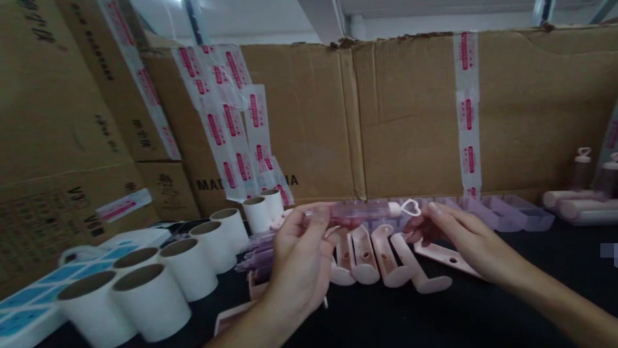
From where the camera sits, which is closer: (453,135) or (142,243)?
(453,135)

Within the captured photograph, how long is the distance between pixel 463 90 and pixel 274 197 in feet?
1.629

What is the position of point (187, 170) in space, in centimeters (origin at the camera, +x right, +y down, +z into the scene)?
(-26.1, -1.4, 56.9)

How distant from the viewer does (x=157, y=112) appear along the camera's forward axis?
50.4 centimetres

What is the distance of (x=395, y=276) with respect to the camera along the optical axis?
28.6cm

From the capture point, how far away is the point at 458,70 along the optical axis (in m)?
0.333

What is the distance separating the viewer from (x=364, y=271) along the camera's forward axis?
0.306m

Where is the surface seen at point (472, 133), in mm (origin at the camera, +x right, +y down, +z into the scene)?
(353, -114, 385)

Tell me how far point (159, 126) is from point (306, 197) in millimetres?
358

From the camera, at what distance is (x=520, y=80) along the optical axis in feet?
1.038

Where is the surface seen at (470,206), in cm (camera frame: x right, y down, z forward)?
(38.6, 10.9, 44.7)

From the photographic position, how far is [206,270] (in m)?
0.369

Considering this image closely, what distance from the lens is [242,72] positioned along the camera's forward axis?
427 mm

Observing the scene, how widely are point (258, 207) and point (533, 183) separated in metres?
0.633

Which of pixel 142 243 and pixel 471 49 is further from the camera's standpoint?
pixel 142 243

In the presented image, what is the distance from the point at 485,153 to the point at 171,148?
68.7cm

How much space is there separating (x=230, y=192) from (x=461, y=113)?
573 millimetres

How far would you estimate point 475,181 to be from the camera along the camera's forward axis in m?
0.428

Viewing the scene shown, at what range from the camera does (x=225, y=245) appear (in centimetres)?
41.6

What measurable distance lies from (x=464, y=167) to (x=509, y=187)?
5.40 inches
